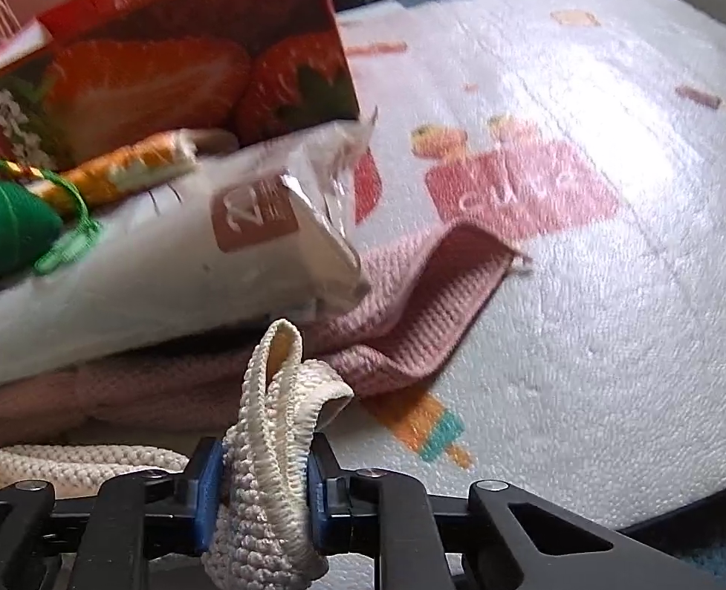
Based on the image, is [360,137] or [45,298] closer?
[45,298]

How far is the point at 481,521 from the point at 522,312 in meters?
0.165

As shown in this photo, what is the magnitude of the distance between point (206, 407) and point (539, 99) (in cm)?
29.5

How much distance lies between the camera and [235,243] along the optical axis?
7.66 inches

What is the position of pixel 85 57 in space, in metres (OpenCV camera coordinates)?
(-0.182, -0.166, 0.319)

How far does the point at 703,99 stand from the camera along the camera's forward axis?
322 mm

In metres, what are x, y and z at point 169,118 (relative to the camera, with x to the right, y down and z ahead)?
(-0.134, -0.128, 0.364)

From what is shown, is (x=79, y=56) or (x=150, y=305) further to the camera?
(x=79, y=56)

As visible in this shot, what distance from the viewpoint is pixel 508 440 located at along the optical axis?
200 millimetres

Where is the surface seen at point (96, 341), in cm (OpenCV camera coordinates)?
(-10.6, 1.8, 20.4)

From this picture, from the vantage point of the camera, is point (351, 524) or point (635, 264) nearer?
point (351, 524)

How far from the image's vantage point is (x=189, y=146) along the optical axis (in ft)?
0.895

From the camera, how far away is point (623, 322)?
0.728ft

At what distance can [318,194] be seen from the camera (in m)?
0.206

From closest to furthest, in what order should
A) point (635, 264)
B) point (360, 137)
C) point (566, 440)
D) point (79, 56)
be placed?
point (566, 440), point (635, 264), point (360, 137), point (79, 56)

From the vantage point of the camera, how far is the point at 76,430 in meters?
0.238

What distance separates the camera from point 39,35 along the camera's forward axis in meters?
0.472

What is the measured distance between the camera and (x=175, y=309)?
0.201 m

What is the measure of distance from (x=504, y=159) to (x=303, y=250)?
0.568 ft

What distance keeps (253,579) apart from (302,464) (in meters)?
0.028

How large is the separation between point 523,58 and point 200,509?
41.9 cm

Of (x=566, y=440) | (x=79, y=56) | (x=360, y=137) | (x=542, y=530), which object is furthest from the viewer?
(x=79, y=56)

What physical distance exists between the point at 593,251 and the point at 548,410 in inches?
3.55
